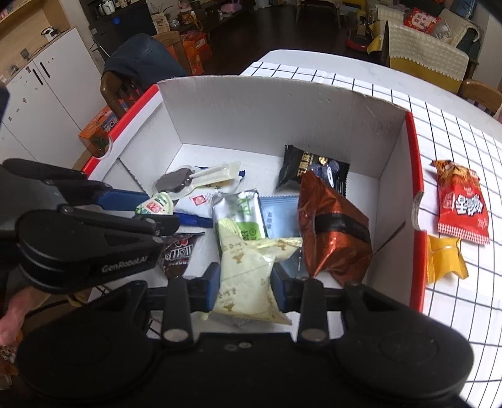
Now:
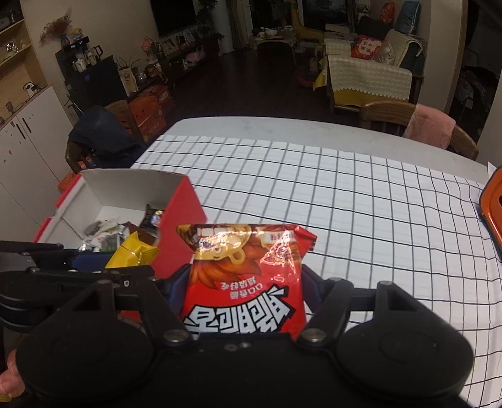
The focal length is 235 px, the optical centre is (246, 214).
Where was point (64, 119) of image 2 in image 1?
[89, 63]
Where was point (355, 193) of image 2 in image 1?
[495, 175]
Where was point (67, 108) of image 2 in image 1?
[92, 52]
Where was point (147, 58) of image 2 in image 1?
[180, 6]
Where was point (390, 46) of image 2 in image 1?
[447, 25]
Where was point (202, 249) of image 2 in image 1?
moved
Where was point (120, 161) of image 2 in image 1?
hidden
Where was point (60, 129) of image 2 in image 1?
[84, 73]
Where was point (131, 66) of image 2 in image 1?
[163, 12]
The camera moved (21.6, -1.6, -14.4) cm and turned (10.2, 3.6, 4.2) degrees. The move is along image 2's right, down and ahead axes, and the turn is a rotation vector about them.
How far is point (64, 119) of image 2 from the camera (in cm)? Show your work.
Same point in image 1: (89, 63)
Lens distortion: too large to triangulate
Estimated depth ≈ 140.5 cm
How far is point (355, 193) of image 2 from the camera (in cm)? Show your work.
Same point in image 1: (495, 175)
Lens distortion: too large to triangulate
Estimated depth ≈ 40.8 cm
